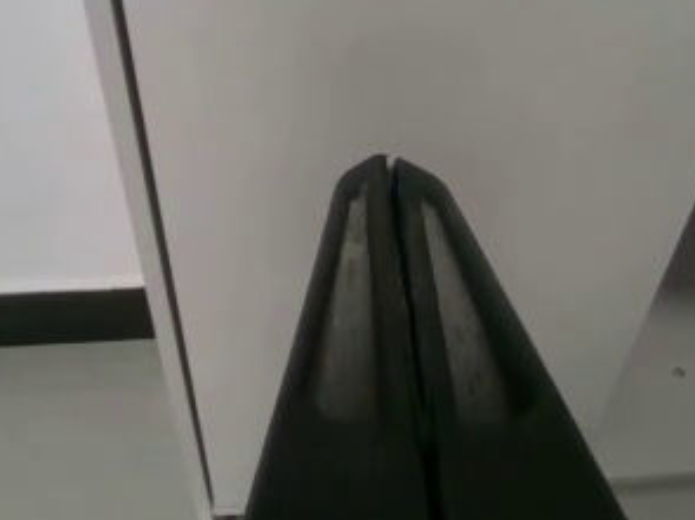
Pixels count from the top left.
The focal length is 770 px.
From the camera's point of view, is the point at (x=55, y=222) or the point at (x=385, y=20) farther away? point at (x=55, y=222)
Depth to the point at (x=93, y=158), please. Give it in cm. 69.4
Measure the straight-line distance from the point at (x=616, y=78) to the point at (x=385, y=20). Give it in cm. 11.0
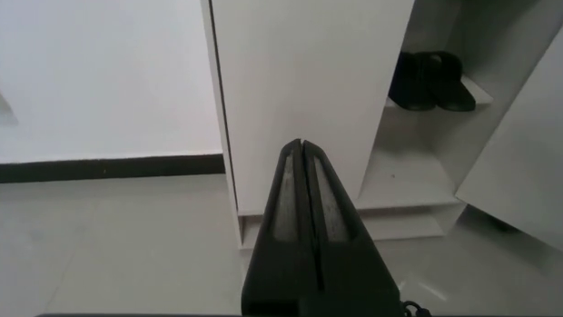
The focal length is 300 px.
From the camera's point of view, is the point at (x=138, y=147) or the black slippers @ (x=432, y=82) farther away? point at (x=138, y=147)
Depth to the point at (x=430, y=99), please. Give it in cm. 58.8
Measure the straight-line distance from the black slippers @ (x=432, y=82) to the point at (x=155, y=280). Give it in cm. 78.1
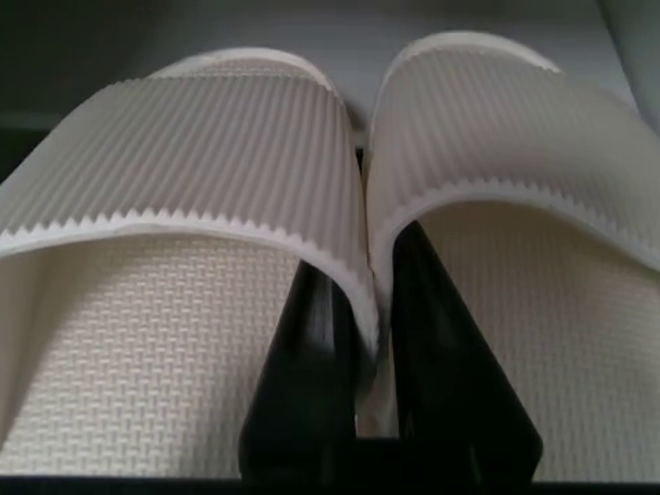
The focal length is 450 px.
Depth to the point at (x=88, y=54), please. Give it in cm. 24.0
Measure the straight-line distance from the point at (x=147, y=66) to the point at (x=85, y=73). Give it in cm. 3.2
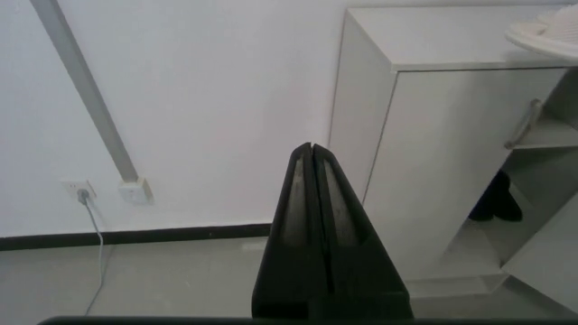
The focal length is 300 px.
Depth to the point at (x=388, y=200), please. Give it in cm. 61.9
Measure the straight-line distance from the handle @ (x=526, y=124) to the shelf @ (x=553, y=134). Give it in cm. 24.8
